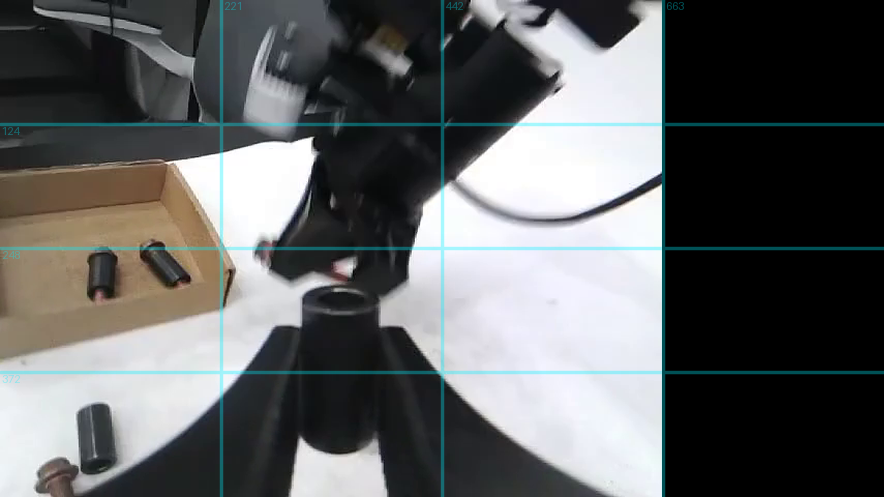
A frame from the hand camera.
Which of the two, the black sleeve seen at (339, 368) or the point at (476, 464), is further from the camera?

Looks like the black sleeve seen at (339, 368).

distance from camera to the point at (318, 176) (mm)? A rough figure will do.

Somewhere near 266 millimeters.

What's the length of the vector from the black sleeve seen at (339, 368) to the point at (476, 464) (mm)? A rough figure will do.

The distance is about 40 millimeters.

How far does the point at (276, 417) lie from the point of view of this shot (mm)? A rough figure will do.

80 millimeters or so.

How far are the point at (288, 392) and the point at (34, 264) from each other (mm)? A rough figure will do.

Straight line: 357 millimeters.

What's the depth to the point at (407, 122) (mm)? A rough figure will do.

Approximately 239 millimeters.

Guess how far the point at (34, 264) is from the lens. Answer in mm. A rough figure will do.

Estimated at 379 millimeters.

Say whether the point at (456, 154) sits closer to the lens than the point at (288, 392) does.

nope

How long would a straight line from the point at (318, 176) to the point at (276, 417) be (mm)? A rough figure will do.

It's about 195 millimeters.

